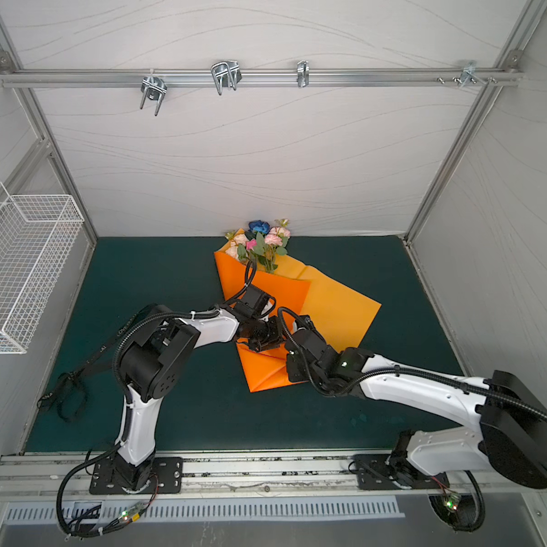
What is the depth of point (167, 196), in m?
1.114
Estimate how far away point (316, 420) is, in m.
0.829
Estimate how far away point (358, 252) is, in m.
1.223
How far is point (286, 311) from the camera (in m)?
0.716
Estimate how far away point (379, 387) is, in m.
0.552
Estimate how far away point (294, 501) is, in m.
0.726
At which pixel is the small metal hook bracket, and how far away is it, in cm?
(302, 78), 79.8 cm
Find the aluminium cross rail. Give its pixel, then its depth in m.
(18, 77), 0.802 m
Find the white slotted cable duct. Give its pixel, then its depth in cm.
(178, 509), 71.3 cm
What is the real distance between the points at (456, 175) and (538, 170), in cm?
29.0
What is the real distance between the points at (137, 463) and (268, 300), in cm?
43.7
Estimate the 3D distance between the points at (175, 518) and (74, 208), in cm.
72.5
